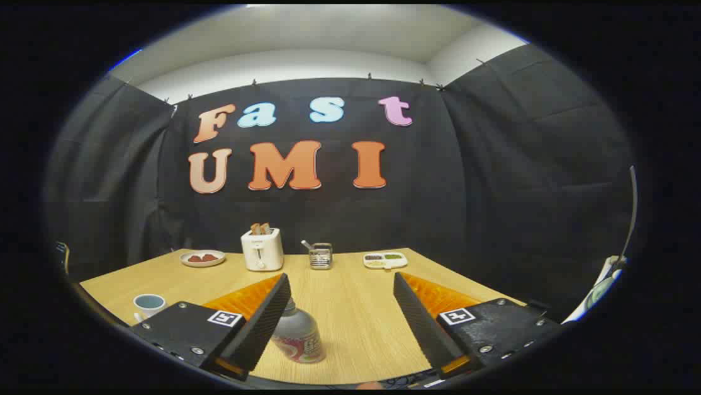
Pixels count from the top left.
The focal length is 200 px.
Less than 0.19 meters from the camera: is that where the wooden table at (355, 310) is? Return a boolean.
False
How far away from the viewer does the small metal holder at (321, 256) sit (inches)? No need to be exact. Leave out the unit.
28
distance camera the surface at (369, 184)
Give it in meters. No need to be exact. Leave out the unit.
1.00
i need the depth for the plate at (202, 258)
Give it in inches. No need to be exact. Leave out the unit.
27
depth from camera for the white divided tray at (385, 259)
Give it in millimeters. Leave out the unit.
796
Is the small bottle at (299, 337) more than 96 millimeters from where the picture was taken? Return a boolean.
True
